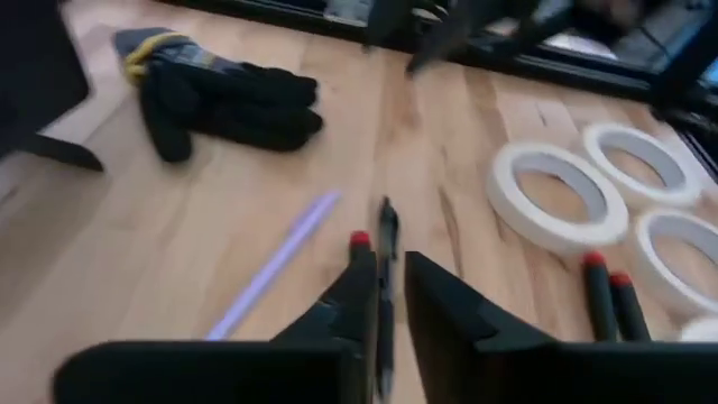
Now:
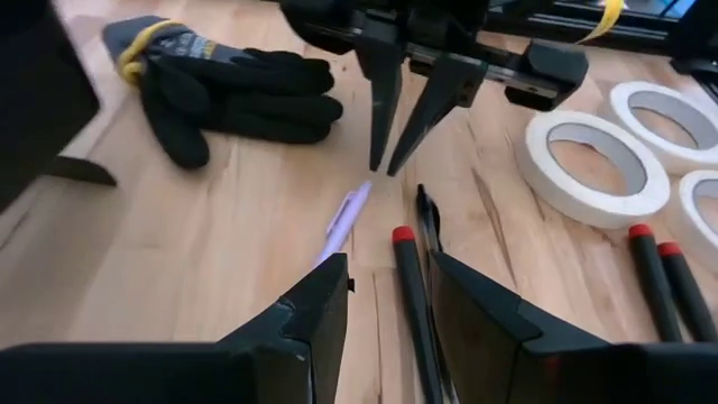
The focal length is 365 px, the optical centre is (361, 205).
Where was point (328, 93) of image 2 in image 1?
[311, 108]
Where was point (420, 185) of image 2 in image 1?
[386, 197]
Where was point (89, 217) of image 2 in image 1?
[73, 196]
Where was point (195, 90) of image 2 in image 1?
[187, 93]
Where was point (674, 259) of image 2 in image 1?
[624, 289]
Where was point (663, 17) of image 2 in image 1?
[648, 69]
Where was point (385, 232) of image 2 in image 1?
[344, 236]
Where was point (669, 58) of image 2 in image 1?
[648, 106]
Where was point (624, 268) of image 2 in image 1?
[574, 293]
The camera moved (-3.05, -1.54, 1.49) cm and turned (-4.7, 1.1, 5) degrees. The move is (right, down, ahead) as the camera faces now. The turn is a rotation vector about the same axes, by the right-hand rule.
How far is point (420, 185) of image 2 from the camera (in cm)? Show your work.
Match in image 1: (386, 197)
Lens distortion: small
With the camera's turn undone = (386, 197) rotated by (4.7, -1.1, -5) degrees = (377, 165)
Disparity in x = 377 - 420 = -43 px
Pixels from centre = 377 - 361 = 16 px
Depth = (focal length * move right - pixels from centre * move ahead) / disparity = (365 * (-3.05) - 16 * 1.49) / (-43) = (-1113.25 - 23.84) / (-43) = -1137.09 / (-43) = 26.4 cm
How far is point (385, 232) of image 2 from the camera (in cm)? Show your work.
Match in image 1: (344, 236)
Lens distortion: small
With the camera's turn undone = (344, 236) rotated by (4.7, -1.1, -5) degrees = (339, 208)
Disparity in x = 339 - 385 = -46 px
Pixels from centre = 339 - 361 = -22 px
Depth = (focal length * move right - pixels from centre * move ahead) / disparity = (365 * (-3.05) - (-22) * 1.49) / (-46) = (-1113.25 - (-32.78)) / (-46) = -1080.47 / (-46) = 23.5 cm
